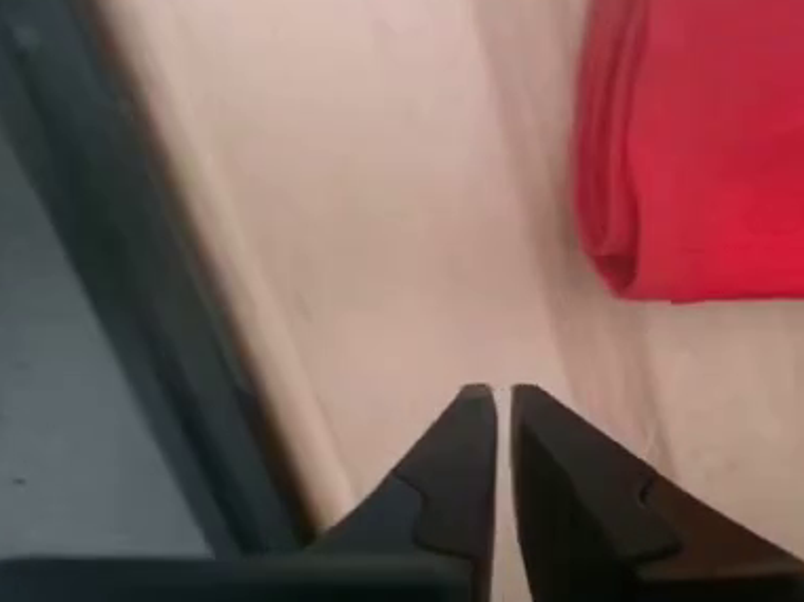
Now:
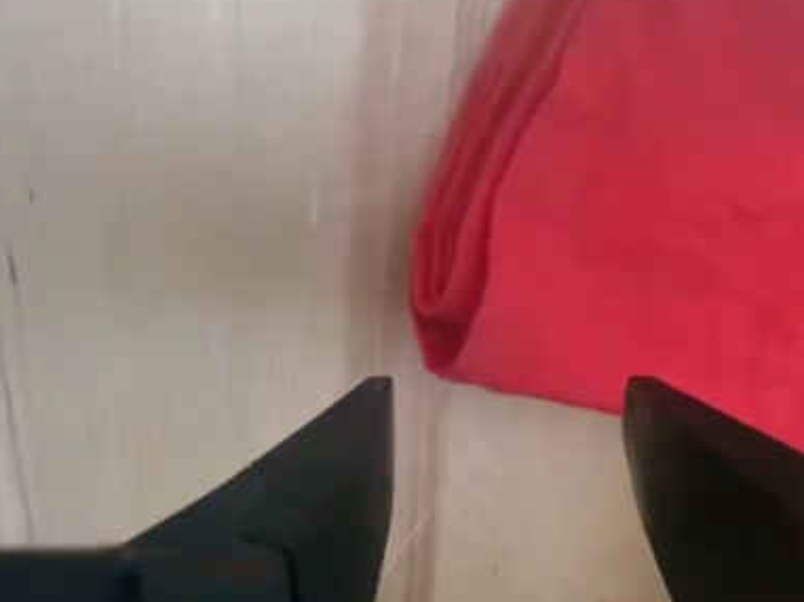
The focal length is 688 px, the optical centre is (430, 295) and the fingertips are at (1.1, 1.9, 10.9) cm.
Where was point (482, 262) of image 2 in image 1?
[632, 201]
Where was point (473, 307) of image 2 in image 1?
[636, 238]
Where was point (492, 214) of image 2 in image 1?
[630, 159]
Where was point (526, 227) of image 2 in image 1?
[663, 160]
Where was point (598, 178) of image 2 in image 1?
[712, 99]
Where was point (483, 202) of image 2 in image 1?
[619, 153]
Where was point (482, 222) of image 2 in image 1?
[623, 169]
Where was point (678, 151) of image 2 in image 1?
[780, 49]
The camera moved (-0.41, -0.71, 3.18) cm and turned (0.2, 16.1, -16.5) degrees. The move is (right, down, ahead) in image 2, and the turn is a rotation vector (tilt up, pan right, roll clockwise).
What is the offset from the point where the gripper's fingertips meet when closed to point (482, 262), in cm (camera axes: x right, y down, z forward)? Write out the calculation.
In image 1: (632, 201)
Lens distortion: small
Without the rotation = (632, 201) rotated by (-0.2, -16.1, 16.5) degrees = (453, 239)
Disparity in x = 453 - 482 = -29 px
Pixels from centre = 453 - 430 = 23 px
Depth = (focal length * move right - pixels from centre * move ahead) / disparity = (688 * (-0.41) - 23 * 3.18) / (-29) = (-282.08 - 73.14) / (-29) = -355.22 / (-29) = 12.2 cm
Right of the camera = (x - centre x) * depth / focal length = (482 - 430) * 12.2 / 688 = 0.9 cm
Down from the camera = (y - centre y) * depth / focal length = (262 - 295) * 12.2 / 688 = -0.6 cm
From the fingertips = (right, down, depth) - fingertips = (0.9, -0.6, 12.2) - (1.1, 1.9, 10.9) = (-0.2, -2.5, 1.3) cm
If I closed now, would that point be between the fingertips? no
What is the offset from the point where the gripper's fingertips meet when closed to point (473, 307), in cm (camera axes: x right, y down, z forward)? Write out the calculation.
In image 1: (636, 238)
Lens distortion: small
Without the rotation = (636, 238) rotated by (-0.2, -16.1, 16.5) degrees = (446, 274)
Disparity in y = 274 - 307 = -33 px
Pixels from centre = 274 - 295 = -21 px
Depth = (focal length * move down - pixels from centre * move ahead) / disparity = (688 * (-0.71) - (-21) * 3.18) / (-33) = (-488.48 - (-66.78)) / (-33) = -421.7 / (-33) = 12.8 cm
Right of the camera = (x - centre x) * depth / focal length = (473 - 430) * 12.8 / 688 = 0.8 cm
Down from the camera = (y - centre y) * depth / focal length = (307 - 295) * 12.8 / 688 = 0.2 cm
From the fingertips = (right, down, depth) - fingertips = (0.8, 0.2, 12.8) - (1.1, 1.9, 10.9) = (-0.3, -1.7, 1.9) cm
If I closed now, would that point be between the fingertips? no
